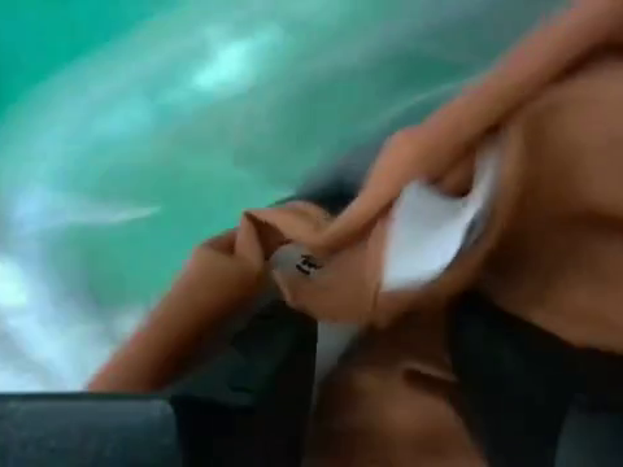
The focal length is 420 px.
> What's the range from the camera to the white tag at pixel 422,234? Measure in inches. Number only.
3.0
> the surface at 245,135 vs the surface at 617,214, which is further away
surface at 245,135
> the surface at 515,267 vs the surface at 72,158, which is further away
surface at 72,158
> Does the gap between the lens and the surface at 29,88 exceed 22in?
no
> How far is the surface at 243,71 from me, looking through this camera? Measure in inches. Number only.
7.9
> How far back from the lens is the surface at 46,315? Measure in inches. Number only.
9.3
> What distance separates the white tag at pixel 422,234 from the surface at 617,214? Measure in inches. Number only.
1.7
